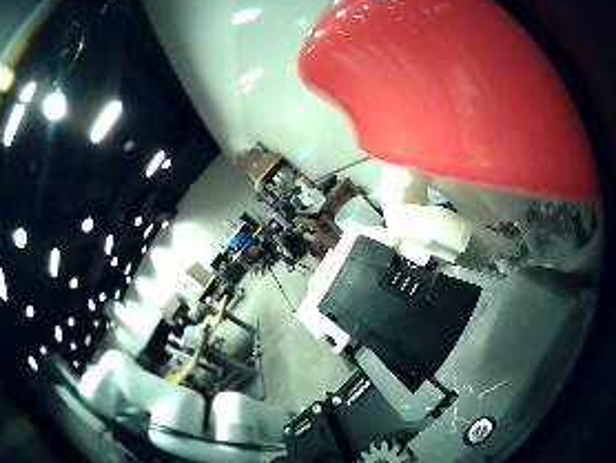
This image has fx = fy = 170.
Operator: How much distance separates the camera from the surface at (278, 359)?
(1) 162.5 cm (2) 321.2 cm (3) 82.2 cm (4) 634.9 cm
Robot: 1
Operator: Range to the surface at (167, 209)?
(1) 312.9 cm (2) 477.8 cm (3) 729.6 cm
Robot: 2
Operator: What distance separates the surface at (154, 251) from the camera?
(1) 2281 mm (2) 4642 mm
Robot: 2
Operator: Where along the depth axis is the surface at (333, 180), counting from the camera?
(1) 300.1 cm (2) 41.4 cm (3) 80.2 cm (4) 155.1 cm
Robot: 4
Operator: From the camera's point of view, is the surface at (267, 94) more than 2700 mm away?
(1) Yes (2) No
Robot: 2
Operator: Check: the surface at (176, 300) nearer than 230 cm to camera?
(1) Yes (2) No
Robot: 2
